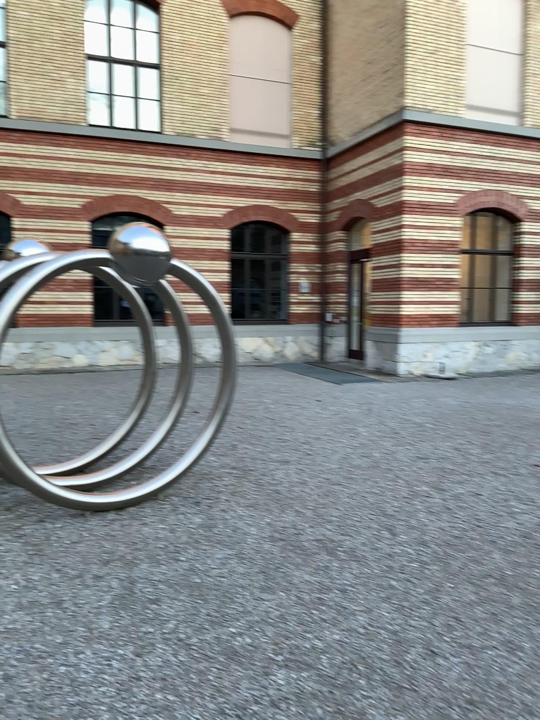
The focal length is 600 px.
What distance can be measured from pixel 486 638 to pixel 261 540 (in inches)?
61.3

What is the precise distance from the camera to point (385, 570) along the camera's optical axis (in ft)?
11.7

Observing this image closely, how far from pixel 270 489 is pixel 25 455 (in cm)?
205

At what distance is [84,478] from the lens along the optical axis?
15.9ft

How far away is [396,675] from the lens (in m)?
2.60

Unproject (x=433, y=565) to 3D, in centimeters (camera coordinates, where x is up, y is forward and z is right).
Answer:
(-130, 364, 100)

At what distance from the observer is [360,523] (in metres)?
4.28

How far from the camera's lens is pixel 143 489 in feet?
15.7

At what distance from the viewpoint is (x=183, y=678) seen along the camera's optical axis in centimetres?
256

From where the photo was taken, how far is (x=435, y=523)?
4277mm

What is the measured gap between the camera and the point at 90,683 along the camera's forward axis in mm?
2518

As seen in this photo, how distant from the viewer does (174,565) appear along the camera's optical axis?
11.8 feet

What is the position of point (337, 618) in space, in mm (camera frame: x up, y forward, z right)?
(-1351, 3031, 348)

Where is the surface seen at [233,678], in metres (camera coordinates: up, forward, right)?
(-1.39, 2.56, -0.15)

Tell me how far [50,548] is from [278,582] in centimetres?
151
